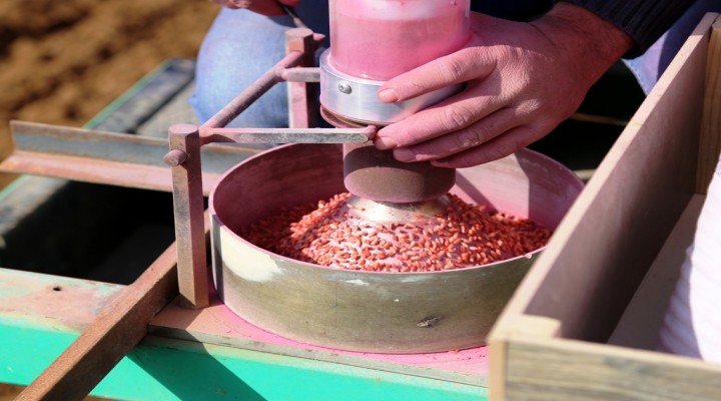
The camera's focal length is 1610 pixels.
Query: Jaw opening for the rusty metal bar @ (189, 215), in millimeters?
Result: 18 mm.
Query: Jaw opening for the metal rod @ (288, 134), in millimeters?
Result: 9 mm.
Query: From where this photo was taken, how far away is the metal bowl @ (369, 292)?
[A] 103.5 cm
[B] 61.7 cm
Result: A
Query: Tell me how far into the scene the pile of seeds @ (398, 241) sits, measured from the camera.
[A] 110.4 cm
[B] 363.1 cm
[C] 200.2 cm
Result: A
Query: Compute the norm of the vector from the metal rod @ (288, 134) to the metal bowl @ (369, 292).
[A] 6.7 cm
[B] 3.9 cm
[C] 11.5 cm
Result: C
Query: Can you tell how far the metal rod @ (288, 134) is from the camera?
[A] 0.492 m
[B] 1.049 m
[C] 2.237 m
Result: B
